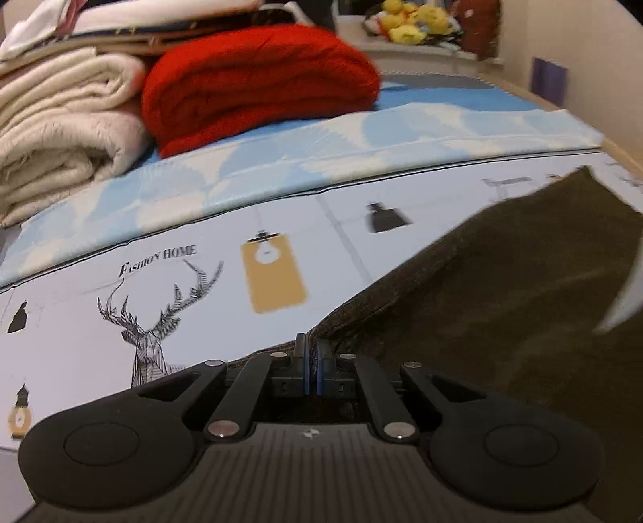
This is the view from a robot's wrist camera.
The real-world distance between the point at (433, 86) and the point at (70, 192) is approximately 118.2 centimetres.
The point at (286, 136) appears at a camera distance of 57.8 centimetres.
When the point at (70, 192) and the point at (446, 222) are compared by distance to the camera, the closer is the point at (446, 222).
The range from the camera to the point at (433, 86) is 88.3 centimetres.
